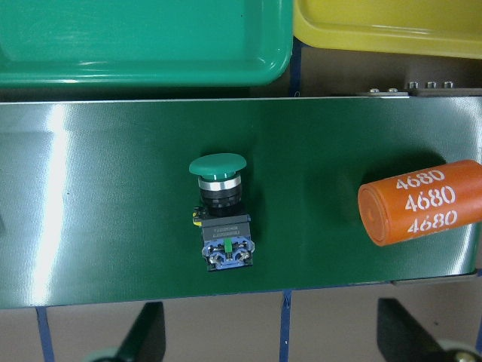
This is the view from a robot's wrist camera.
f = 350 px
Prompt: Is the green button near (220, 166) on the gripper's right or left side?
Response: Left

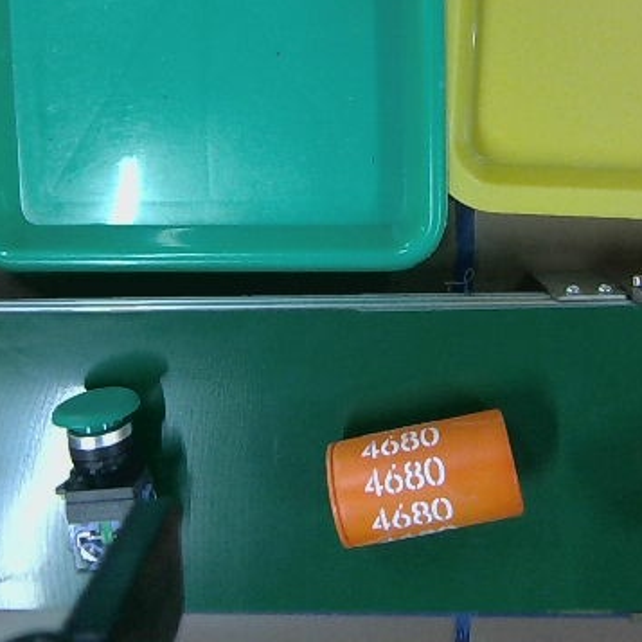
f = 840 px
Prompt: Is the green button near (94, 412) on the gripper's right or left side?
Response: Left

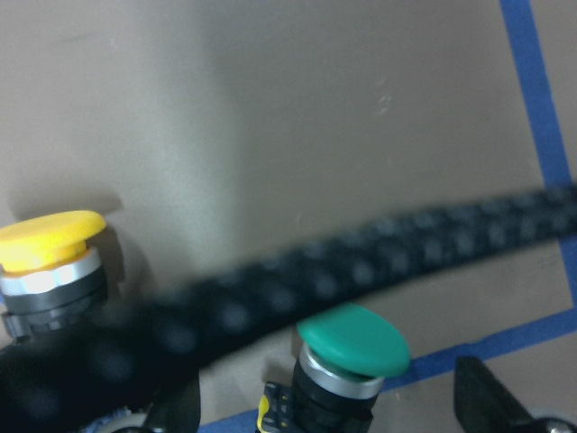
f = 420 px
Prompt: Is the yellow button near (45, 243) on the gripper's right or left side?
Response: Left

